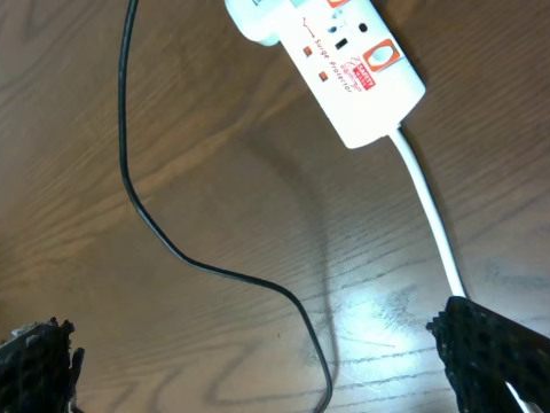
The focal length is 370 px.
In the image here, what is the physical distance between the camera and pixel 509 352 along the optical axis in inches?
2.91

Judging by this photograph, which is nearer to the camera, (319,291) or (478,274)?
(478,274)

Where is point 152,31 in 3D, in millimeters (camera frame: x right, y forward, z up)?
(-119, 350, 171)

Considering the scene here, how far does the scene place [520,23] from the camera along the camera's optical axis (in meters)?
0.260

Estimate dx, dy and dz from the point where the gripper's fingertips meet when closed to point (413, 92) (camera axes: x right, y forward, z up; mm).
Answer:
(106, 176, 115)

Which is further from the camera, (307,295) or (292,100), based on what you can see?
(307,295)

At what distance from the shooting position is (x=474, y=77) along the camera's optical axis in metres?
0.274

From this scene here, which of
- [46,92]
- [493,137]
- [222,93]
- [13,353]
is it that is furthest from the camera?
[46,92]

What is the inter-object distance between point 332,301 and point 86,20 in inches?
14.95

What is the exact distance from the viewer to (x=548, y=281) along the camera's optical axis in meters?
0.283

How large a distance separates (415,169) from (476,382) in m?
0.223

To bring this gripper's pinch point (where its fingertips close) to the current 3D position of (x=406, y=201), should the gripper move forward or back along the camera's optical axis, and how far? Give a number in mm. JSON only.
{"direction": "forward", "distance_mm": 210}

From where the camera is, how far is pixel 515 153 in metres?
0.275

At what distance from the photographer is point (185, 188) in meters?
0.372

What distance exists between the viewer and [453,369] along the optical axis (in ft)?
0.293

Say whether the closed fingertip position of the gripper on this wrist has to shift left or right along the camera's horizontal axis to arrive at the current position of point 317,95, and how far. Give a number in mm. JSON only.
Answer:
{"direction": "right", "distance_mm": 41}

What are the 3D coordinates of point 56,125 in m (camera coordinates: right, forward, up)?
(-0.260, 0.418, 0.096)

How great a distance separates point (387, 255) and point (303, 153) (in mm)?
111

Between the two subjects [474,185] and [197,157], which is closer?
[474,185]

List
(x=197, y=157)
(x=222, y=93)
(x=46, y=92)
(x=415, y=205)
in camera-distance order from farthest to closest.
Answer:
(x=46, y=92) → (x=197, y=157) → (x=222, y=93) → (x=415, y=205)

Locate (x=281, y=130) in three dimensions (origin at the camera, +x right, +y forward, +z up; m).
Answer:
(0.005, 0.327, 0.067)

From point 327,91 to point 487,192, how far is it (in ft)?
0.453

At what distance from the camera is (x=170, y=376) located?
431 millimetres

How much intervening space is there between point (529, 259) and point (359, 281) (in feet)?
0.402

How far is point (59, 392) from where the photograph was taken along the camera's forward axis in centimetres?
8.4

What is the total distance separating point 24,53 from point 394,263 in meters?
0.468

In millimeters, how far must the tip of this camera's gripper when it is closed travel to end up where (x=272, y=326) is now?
287
